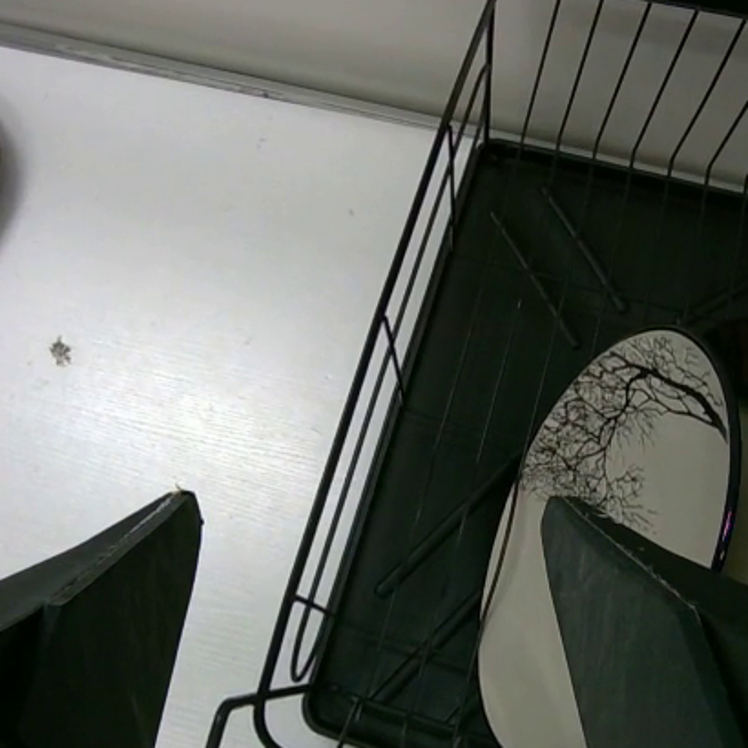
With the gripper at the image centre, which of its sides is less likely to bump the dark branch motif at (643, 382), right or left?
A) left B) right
A
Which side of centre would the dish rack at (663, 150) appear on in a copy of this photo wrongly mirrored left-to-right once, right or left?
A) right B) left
B
